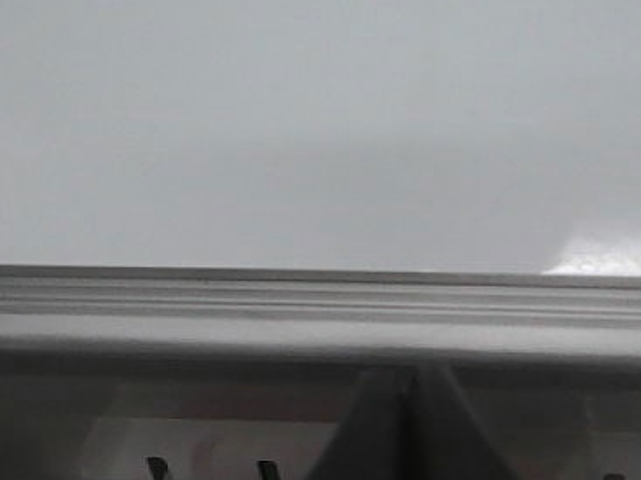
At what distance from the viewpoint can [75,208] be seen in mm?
227

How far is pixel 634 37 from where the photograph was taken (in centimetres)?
20.6

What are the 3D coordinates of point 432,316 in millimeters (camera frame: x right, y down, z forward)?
(26, 18, 201)

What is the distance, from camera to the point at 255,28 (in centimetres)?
22.0

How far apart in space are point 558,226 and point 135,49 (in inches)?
4.60

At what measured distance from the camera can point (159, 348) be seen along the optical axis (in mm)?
214

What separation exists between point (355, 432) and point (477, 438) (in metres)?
0.013

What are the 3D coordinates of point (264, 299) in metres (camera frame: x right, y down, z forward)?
(-0.013, 0.014, 0.211)

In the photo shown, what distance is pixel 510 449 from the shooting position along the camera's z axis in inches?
9.56

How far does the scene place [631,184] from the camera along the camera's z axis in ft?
0.672

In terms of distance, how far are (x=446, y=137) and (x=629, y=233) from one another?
0.168ft

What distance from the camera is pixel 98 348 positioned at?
21.7cm

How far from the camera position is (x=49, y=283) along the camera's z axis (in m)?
0.224

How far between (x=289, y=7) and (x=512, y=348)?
102mm

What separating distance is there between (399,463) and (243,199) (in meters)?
0.137

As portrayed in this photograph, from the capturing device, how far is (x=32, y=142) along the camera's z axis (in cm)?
22.9

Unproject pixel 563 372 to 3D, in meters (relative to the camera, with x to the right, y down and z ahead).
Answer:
(0.056, 0.031, 0.196)
